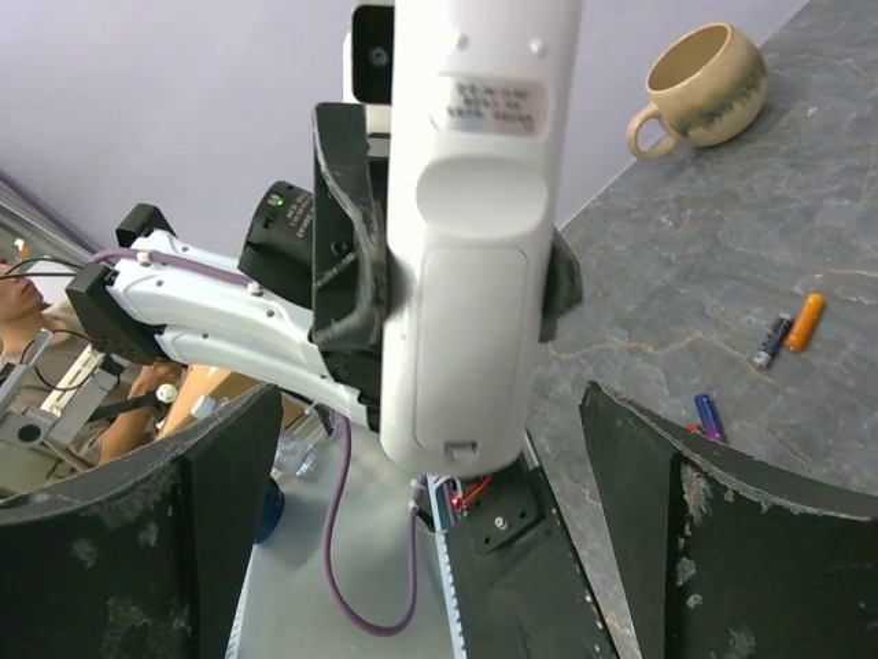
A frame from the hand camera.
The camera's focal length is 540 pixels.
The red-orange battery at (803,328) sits 0.359 m from the camera.
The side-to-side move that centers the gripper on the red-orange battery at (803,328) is 0.252 m to the right.
